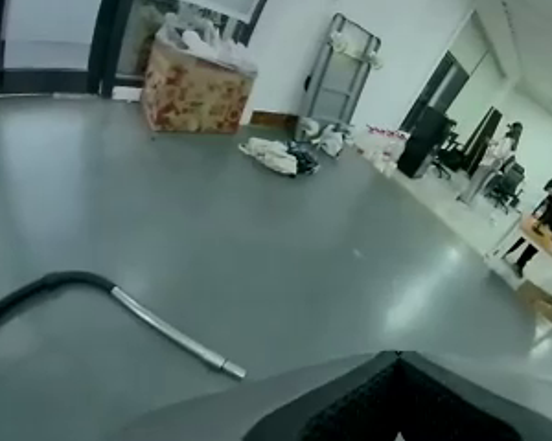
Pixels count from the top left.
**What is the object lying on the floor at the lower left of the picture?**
It is a dark hose with a silver tube at its end.

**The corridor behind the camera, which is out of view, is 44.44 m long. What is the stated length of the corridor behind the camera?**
The stated length of the corridor is 44.44 m.

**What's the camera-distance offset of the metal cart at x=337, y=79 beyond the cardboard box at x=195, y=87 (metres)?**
About 0.59 meters.

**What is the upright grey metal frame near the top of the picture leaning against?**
The grey metal frame is leaning against the white wall.

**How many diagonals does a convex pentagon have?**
Five diagonals.

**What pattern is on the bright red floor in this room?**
The floor is grey and plain.

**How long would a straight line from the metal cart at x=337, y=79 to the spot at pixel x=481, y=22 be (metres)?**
It's about 2.91 meters.

